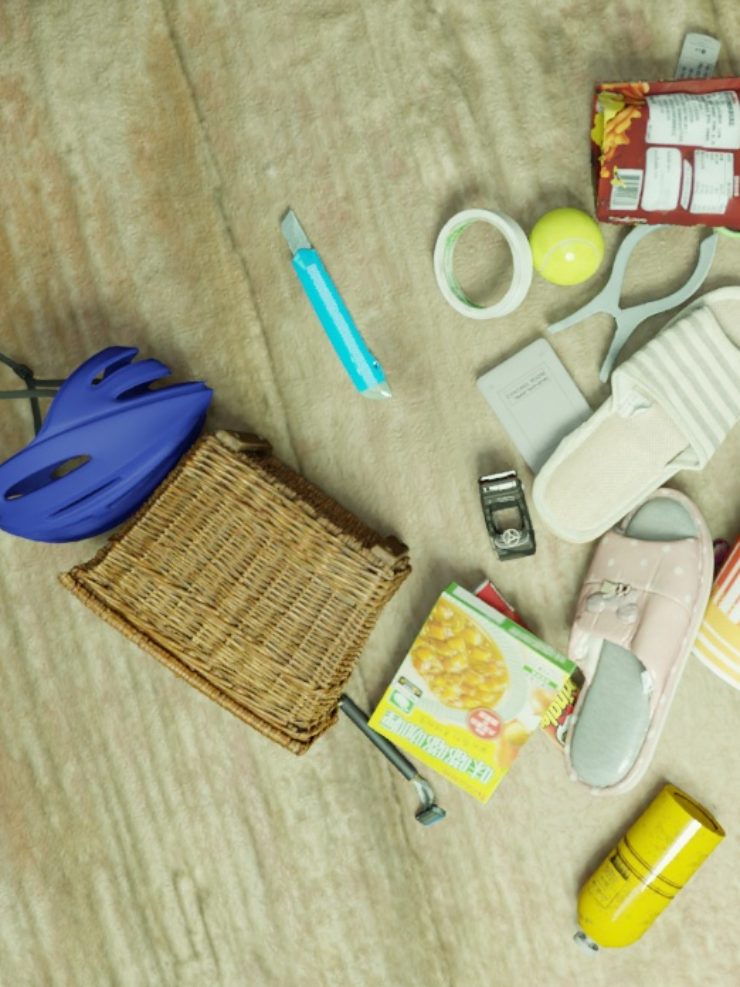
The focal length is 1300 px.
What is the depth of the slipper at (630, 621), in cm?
111.8
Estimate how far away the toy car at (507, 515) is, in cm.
115.0
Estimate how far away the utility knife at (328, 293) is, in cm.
116.0
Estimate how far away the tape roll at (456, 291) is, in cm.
112.6
